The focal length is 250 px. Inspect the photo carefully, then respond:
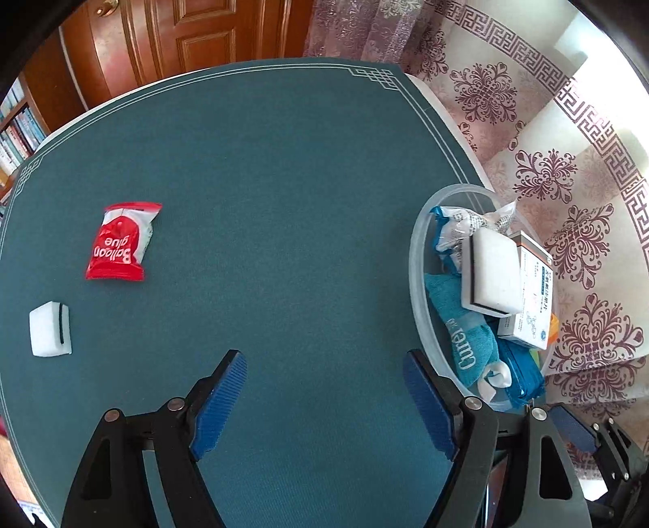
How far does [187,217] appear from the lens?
187 mm

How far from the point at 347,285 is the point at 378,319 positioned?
36mm

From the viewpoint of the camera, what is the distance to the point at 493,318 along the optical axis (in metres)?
0.18

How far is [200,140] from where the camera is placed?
20.8 cm

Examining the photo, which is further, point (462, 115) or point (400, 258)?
point (462, 115)

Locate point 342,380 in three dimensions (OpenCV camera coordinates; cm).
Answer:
(1.2, 7.1, 17.8)

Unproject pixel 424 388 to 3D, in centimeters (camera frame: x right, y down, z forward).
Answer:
(3.8, 4.0, 8.5)

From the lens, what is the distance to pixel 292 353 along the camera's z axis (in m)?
0.18

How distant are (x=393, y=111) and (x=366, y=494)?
431 millimetres

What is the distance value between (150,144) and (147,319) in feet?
0.65

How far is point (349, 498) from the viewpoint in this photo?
0.15m

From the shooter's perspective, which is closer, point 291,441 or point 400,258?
point 291,441

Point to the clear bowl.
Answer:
[417, 284]

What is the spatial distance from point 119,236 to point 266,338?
0.15 m

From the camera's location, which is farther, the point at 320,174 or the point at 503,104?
the point at 503,104

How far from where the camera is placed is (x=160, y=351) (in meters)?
0.16

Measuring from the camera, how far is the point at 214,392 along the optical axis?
0.255 feet

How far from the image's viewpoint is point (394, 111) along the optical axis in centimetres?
27.0
